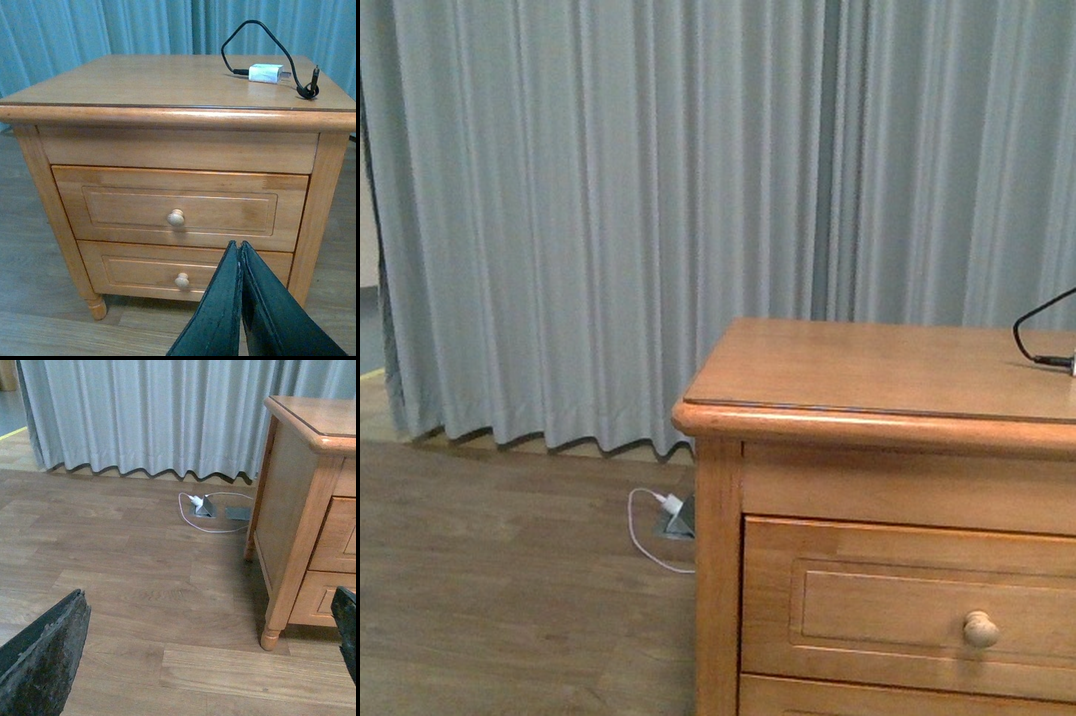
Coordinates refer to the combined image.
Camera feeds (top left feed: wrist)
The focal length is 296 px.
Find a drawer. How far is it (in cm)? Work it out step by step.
Pixel: (118, 208)
Edges: (63, 202), (301, 213)
Size in the image = √((301 - 63)² + (213 - 202)²) = 238 px
Actual size ≈ 36.9 cm
Distance = focal length × actual size / size in the image = 296 × 36.9 / 238 = 45.9 cm
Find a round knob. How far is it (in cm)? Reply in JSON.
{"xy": [176, 216], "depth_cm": 43.7}
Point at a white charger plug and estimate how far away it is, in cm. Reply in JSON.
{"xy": [266, 73], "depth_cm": 45.5}
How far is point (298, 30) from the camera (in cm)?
118.6
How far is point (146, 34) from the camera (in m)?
1.185
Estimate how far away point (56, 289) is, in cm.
73.4
